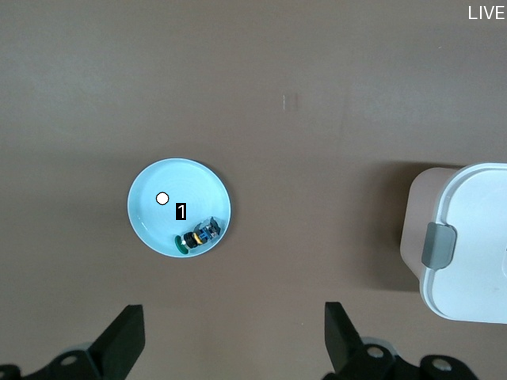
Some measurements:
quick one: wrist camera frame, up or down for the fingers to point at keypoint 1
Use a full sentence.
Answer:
To aim directly at keypoint 1, the end effector must shift, in its own camera frame, up.
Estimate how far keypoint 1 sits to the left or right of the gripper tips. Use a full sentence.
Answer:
The arm's lateral step to align the jaws with keypoint 1 is 16.5 cm left.
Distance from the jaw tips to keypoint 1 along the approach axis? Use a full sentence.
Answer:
Moving straight along its axis, the tool tip reaches the level of keypoint 1 after 40.8 cm.
